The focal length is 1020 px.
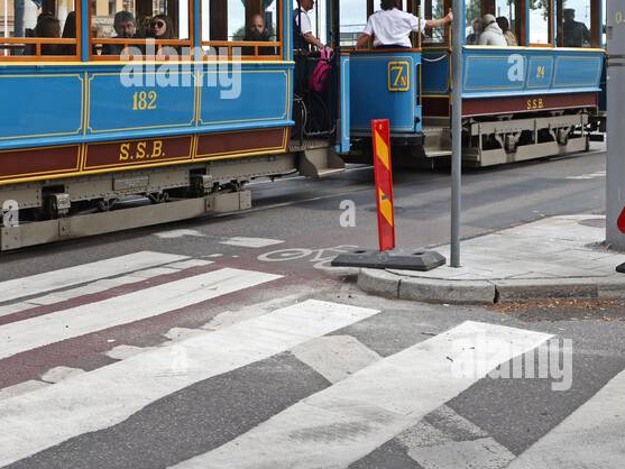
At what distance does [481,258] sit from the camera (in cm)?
842

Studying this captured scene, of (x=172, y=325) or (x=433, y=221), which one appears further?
(x=433, y=221)

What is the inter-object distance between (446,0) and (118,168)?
723cm

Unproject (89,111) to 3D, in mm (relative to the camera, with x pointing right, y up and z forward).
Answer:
(-2034, 1113, 9099)

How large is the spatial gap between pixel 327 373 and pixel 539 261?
128 inches

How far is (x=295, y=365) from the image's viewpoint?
222 inches

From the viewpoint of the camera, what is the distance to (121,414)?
4.75 metres

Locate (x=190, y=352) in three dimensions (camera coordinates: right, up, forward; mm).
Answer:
(-692, -663, 5794)

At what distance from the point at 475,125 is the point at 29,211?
8.21 m

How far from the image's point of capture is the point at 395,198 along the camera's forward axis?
12.7 m

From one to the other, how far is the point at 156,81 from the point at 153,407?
559 centimetres

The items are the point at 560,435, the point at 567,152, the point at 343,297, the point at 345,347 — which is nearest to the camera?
the point at 560,435

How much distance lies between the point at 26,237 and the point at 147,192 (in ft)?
5.66

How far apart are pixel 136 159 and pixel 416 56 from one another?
5.54 metres

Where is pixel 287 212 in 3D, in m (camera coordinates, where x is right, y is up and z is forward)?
(-0.28, 0.25, 11.45)

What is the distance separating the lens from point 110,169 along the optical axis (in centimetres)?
955

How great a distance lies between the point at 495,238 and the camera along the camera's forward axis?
9.51m

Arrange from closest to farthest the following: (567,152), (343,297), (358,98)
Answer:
(343,297)
(358,98)
(567,152)

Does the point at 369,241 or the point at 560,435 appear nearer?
the point at 560,435

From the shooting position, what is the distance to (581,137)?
1941cm

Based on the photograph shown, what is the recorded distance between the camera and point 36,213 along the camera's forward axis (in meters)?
9.45

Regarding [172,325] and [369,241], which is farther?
[369,241]

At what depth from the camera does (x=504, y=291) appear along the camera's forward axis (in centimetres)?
739
